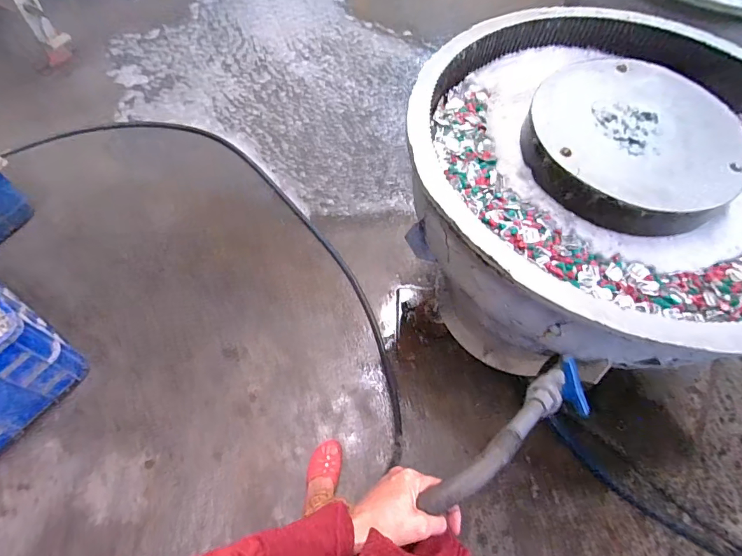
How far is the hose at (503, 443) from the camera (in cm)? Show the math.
Opposite edges: (564, 374), (425, 513)
True size ≈ 22.9 cm
Size in pixels = √((564 - 425)² + (513 - 374)²) = 197 px
Focal length ≈ 420 px
Depth = focal length · true size / size in pixels = 420 · 22.9 / 197 = 48.8 cm
